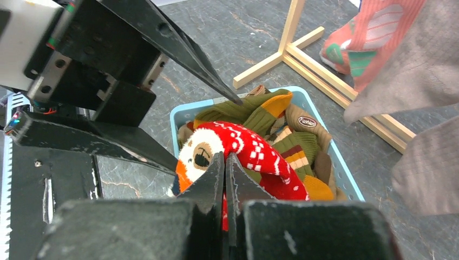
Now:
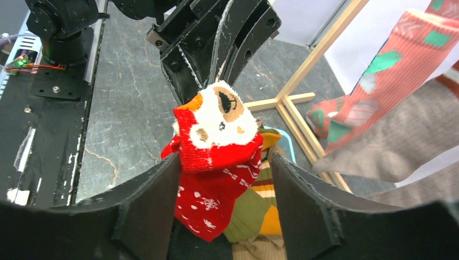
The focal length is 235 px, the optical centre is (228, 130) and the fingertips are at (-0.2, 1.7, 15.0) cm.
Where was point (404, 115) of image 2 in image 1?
[443, 8]
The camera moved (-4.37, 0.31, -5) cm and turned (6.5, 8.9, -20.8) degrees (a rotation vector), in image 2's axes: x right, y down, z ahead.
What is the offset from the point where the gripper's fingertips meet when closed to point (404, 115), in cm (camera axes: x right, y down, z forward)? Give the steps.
Same point in image 1: (443, 8)
Lens distortion: small
With the camera's turn undone = (443, 8) rotated by (-6.5, -8.9, 20.8) degrees = (399, 116)
Shift in x = 399 - 404 = -5 px, too small to triangulate
Depth by eye: about 28.7 cm
Right of the camera: about 21.7 cm
Down from the camera: about -1.9 cm
From the fingertips = (right, down, depth) - fingertips = (21.7, -1.9, 28.7) - (-0.2, 1.7, 15.0) = (21.9, -3.6, 13.7) cm
Between the fingers? no
